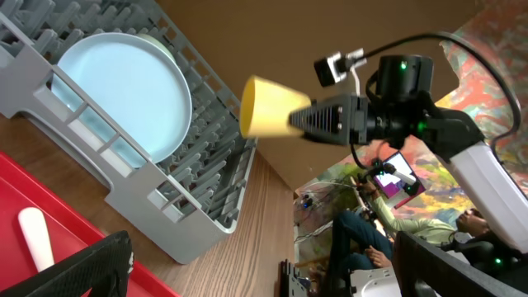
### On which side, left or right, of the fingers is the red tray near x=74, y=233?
Left.

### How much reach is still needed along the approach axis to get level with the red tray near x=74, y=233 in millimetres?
About 171 mm.

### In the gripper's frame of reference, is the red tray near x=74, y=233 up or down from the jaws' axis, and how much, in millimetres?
Down 160 mm.

